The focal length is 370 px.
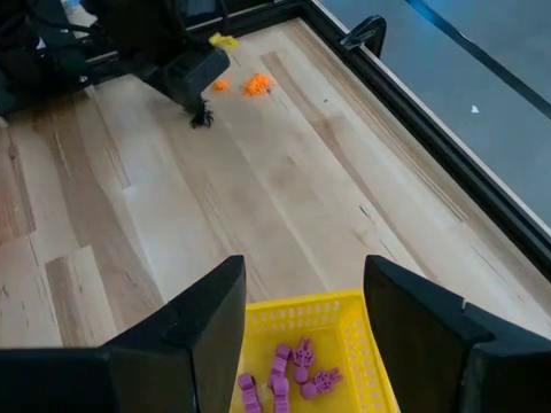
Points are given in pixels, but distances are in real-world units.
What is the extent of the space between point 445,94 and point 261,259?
5.344 ft

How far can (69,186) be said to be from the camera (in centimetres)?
39.1

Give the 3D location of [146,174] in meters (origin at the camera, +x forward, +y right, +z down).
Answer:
(0.399, -0.139, -0.034)

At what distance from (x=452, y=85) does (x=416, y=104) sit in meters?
1.494

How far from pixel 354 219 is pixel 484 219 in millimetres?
132

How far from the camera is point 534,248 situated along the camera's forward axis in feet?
1.122

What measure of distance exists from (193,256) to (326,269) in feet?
0.412

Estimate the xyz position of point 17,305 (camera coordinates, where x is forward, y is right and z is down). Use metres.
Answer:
(0.327, -0.229, 0.088)

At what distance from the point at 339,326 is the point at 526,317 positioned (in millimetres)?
166

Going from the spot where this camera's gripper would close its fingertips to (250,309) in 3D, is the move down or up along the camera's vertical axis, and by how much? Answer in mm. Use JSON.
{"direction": "down", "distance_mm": 57}

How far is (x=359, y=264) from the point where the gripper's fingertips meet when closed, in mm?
250

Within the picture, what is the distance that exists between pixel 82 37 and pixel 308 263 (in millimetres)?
416

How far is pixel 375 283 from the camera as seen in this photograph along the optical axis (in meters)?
0.095

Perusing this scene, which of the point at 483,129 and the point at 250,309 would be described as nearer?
the point at 250,309

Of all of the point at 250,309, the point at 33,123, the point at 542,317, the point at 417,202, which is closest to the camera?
the point at 250,309

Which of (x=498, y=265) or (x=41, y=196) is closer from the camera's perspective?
(x=498, y=265)

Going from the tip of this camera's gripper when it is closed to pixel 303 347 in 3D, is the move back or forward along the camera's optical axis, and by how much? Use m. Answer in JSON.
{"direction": "forward", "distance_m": 0.190}

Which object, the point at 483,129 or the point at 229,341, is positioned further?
the point at 483,129

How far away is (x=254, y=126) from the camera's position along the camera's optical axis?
0.434 metres

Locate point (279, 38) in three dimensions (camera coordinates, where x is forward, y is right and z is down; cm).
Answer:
(51.7, 0.6, -23.5)

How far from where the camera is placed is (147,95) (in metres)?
0.460

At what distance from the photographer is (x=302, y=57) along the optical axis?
496mm

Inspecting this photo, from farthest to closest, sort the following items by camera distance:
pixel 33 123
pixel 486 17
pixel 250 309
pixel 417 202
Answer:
pixel 486 17
pixel 33 123
pixel 417 202
pixel 250 309

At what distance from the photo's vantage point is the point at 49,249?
35.4 cm

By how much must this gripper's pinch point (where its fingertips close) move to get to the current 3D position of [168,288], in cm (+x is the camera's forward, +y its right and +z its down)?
(22.6, -10.8, 5.6)

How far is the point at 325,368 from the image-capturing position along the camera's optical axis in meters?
0.297

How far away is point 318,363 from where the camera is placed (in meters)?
0.299
